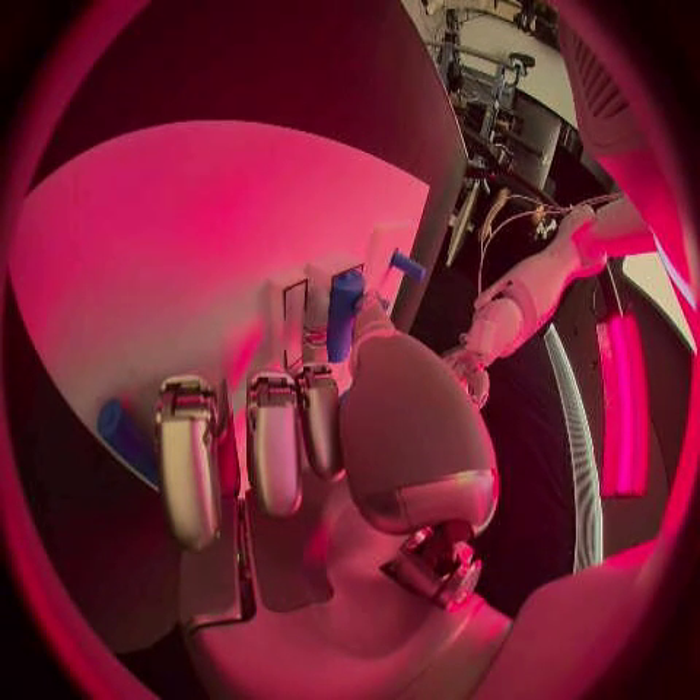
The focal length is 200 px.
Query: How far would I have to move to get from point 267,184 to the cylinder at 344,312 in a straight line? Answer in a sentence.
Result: The estimated distance from the cylinder at 344,312 to point 267,184 is 8.3cm.
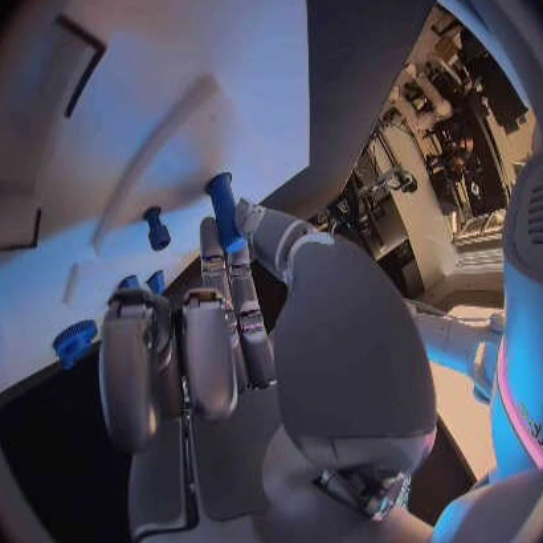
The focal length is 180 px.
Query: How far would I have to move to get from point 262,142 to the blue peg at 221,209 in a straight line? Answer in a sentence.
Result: The estimated distance from the blue peg at 221,209 to point 262,142 is 5.3cm.
